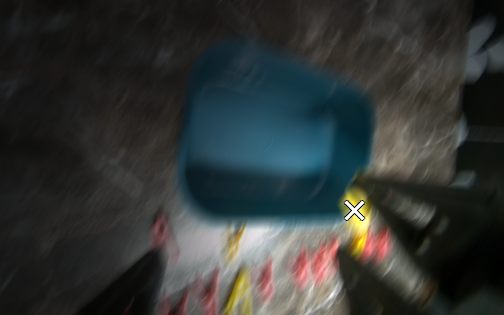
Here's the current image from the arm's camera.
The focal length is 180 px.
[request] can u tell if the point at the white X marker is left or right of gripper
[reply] right
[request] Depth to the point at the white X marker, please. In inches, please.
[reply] approximately 6.9 inches
